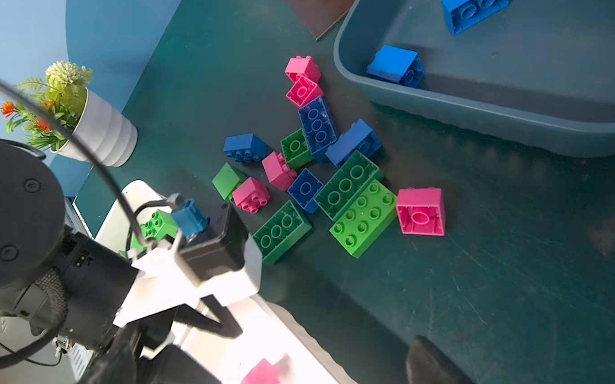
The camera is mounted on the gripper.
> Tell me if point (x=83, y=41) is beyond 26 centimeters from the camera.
yes
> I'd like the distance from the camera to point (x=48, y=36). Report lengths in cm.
The camera is 53.6 centimeters from point (x=48, y=36).
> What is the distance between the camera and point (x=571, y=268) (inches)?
About 9.1 inches from the camera.
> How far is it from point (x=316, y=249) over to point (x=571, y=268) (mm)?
That's roughly 188 millimeters.
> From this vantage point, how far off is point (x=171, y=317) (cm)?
Its depth is about 20.6 centimeters.
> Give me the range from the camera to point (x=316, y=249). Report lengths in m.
Somewhere near 0.321 meters.
